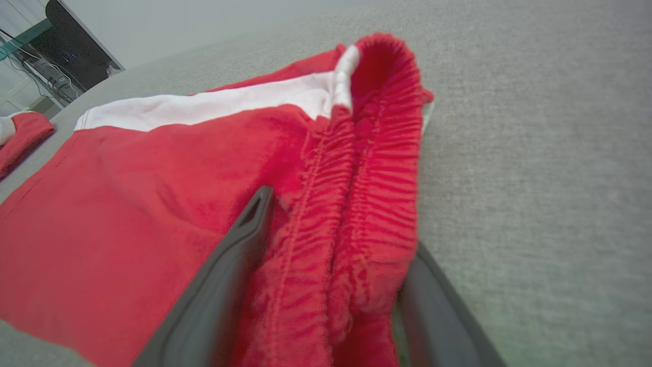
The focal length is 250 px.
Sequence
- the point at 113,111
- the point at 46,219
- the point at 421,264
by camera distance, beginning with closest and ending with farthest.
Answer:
1. the point at 421,264
2. the point at 46,219
3. the point at 113,111

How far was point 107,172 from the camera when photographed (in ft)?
0.514

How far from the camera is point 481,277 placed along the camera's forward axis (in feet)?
0.243

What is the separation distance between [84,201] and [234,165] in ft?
0.403

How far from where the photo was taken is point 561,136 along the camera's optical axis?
9.2 cm

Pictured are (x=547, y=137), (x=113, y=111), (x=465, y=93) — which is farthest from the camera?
(x=113, y=111)

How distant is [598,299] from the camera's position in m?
0.062

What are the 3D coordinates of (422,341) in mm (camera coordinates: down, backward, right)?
(40, -60, 24)

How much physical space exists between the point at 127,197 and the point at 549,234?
0.192m

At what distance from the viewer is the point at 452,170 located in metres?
0.097

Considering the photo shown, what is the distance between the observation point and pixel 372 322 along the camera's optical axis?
7.3 cm

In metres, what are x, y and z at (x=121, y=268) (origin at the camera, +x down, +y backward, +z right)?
(0.042, -0.115, -0.096)

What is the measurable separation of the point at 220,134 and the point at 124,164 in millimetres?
73

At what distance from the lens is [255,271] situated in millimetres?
82

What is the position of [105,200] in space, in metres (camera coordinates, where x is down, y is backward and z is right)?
(0.013, -0.150, -0.135)

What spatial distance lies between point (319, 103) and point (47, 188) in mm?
229

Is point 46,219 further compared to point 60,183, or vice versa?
point 60,183

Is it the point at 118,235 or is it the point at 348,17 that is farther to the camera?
the point at 348,17

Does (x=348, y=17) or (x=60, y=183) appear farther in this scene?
(x=348, y=17)

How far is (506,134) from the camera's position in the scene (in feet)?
0.326

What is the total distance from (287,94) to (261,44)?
164 millimetres

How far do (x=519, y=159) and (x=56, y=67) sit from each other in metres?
2.133

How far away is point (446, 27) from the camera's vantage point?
0.165 m
